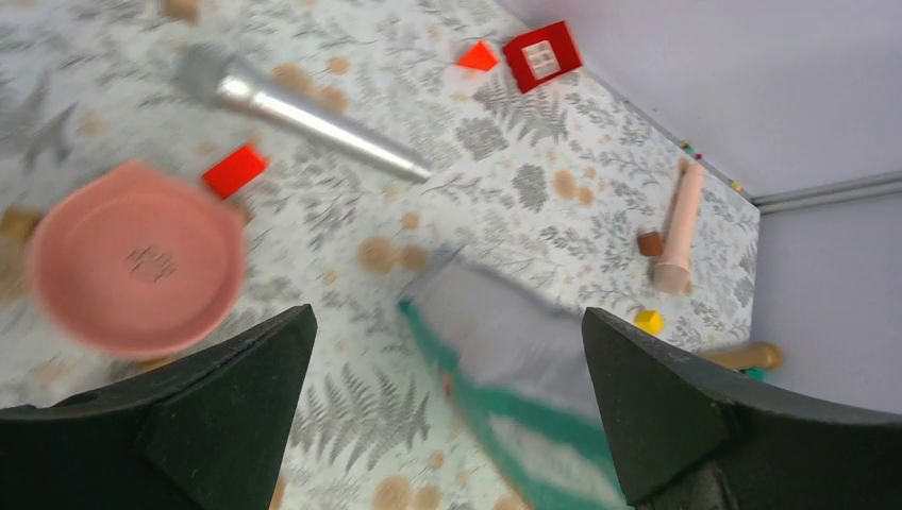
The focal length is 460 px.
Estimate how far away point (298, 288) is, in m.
0.420
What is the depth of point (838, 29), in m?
0.523
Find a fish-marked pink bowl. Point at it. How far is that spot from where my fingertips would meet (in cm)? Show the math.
Where the fingertips would meet: pixel (446, 317), depth ≈ 14.9 cm
Fish-marked pink bowl: pixel (136, 250), depth ≈ 33.5 cm
Forward = object depth - fingertip depth = 33.5 - 14.9 = 18.6 cm
Right of the fingertips ≈ -23.2 cm
Down from the fingertips ≈ -2.6 cm
Straight-line distance = √(forward² + right² + down²) = √(18.6² + (-23.2)² + (-2.6)²) = 29.8 cm
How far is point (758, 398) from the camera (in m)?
0.075
